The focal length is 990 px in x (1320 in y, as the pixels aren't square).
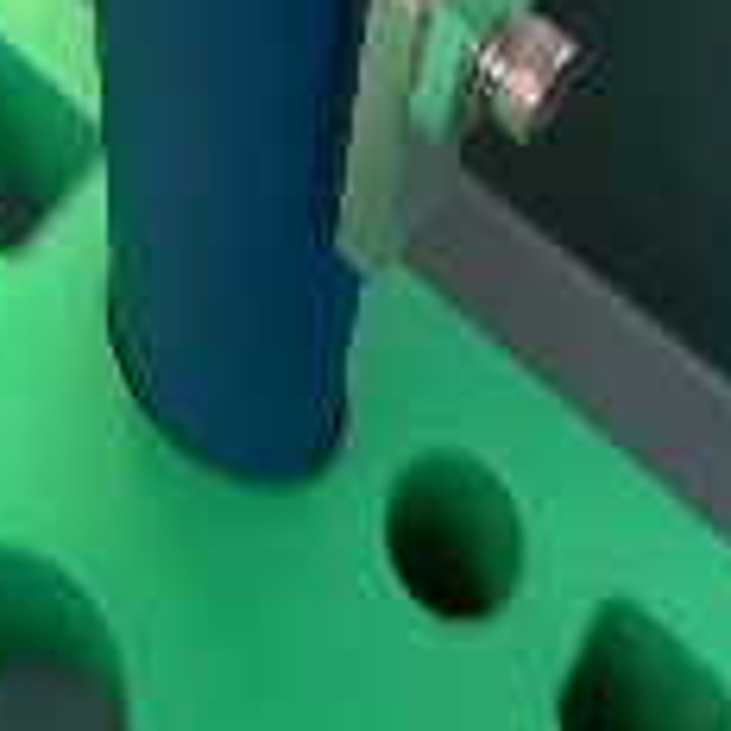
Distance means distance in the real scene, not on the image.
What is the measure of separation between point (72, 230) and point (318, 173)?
88 mm

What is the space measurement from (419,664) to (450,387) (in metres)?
0.04

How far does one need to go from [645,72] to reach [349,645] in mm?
139

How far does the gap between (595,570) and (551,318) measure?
0.295 ft

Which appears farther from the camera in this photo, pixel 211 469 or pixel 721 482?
pixel 721 482

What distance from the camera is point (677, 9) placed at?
0.810ft

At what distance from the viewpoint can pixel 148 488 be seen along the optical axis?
18.9cm

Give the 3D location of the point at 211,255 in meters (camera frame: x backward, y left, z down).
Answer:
(-0.151, 0.024, -0.013)

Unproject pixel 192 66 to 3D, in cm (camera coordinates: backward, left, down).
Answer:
(-12.8, 2.3, -3.0)

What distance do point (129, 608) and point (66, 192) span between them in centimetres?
10.2

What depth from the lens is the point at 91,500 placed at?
18.6 centimetres

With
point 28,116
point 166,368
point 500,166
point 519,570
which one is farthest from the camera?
point 500,166

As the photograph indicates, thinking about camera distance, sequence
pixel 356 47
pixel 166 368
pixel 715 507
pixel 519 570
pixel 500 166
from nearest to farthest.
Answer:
pixel 356 47 < pixel 166 368 < pixel 519 570 < pixel 715 507 < pixel 500 166

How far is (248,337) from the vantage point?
16.5 cm

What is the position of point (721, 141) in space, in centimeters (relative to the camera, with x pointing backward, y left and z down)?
(-25.5, -8.6, -4.2)

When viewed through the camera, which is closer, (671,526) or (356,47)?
(356,47)

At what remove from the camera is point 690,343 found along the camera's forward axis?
0.28 m

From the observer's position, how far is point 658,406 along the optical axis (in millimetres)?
274

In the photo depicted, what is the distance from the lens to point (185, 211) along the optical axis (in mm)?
146

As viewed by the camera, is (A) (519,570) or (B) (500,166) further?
(B) (500,166)

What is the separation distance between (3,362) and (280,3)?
10.4 cm

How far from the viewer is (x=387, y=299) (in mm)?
214

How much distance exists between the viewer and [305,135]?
0.14 metres
